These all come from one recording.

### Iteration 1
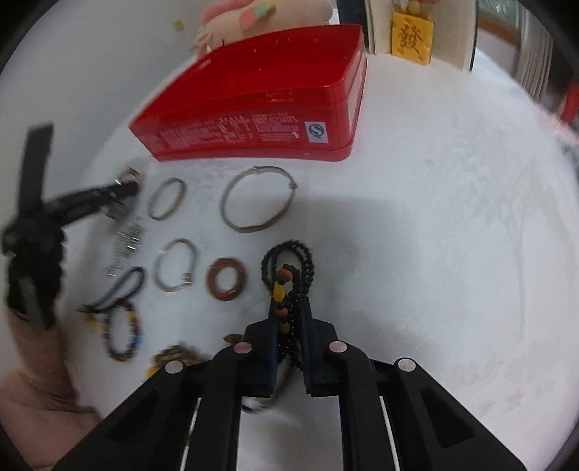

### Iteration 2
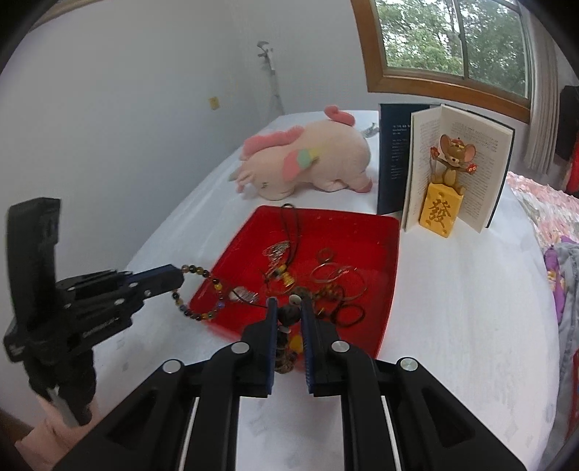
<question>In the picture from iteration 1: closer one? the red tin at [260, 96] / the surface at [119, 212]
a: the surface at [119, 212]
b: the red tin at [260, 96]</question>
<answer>b: the red tin at [260, 96]</answer>
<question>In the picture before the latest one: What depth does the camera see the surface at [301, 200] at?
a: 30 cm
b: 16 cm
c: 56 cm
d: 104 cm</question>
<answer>b: 16 cm</answer>
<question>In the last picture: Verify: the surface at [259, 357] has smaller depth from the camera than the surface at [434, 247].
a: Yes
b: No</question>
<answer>a: Yes</answer>
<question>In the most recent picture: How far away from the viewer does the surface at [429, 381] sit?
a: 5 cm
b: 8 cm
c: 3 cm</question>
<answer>a: 5 cm</answer>
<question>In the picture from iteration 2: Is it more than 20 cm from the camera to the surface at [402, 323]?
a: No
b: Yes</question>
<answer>b: Yes</answer>
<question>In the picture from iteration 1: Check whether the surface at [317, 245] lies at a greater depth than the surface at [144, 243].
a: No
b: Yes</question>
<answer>a: No</answer>
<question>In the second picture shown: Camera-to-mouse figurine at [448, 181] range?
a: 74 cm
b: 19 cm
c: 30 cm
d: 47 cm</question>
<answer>c: 30 cm</answer>
